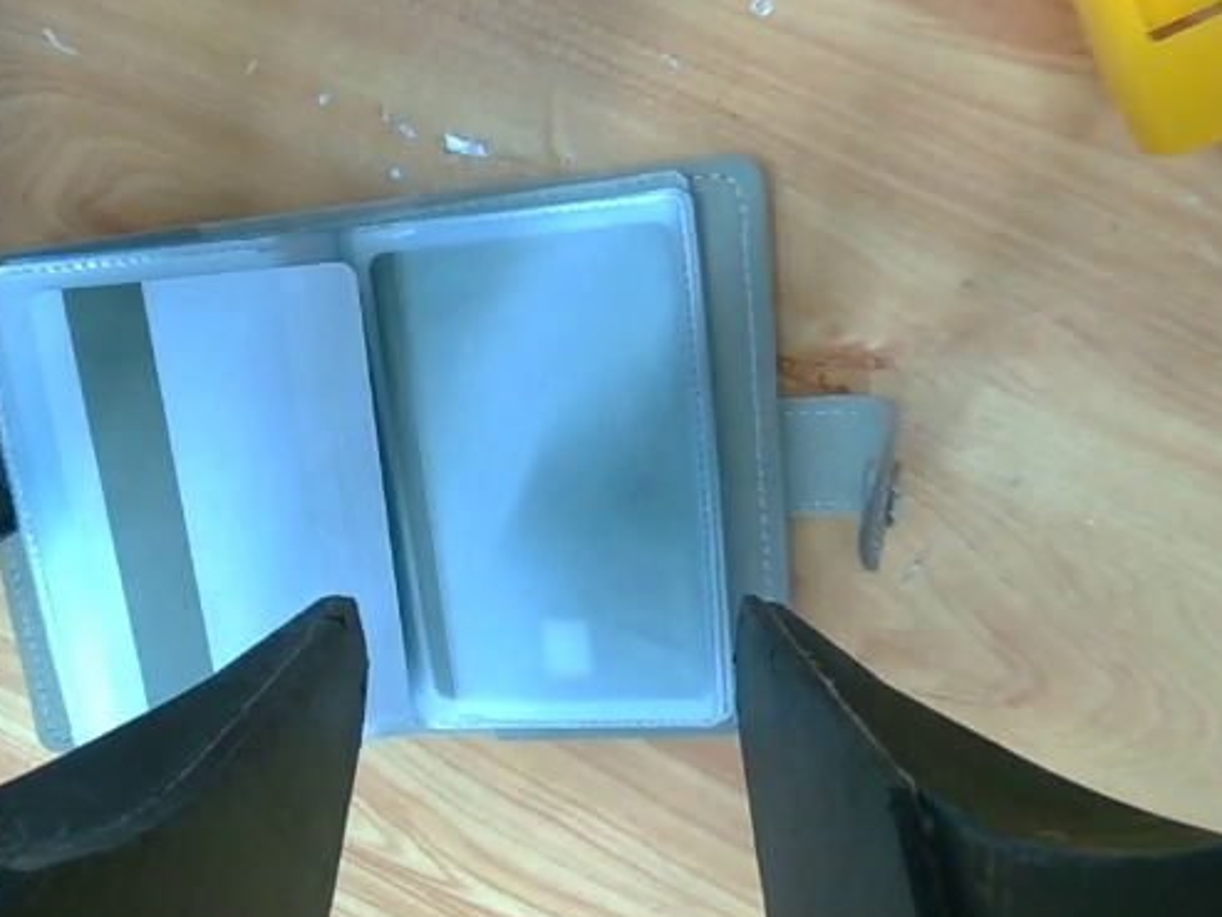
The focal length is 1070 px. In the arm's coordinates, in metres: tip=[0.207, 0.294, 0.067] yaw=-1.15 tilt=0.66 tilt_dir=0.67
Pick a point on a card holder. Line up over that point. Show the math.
Card holder: at (415, 405)
Where the gripper would land: (564, 546)
Gap right in the image ~ -0.026 m
Gap up in the image ~ 0.025 m
Image right, in the arm's axes = (cos(yaw), sin(yaw)) = (cos(-1.15), sin(-1.15)) = (0.408, -0.913)
Image up, in the arm's axes = (-sin(yaw), cos(yaw)) = (0.913, 0.408)
Move = gap right * image right + gap up * image up = -0.026 * (0.408, -0.913) + 0.025 * (0.913, 0.408) = (0.012, 0.034) m
New position = tip + move = (0.207, 0.294) + (0.012, 0.034) = (0.219, 0.328) m
Length of the move = sqrt(0.012**2 + 0.034**2) = 0.036 m
Lined up to begin with (within 0.02 m)? 0.036 >= 0.02, so no
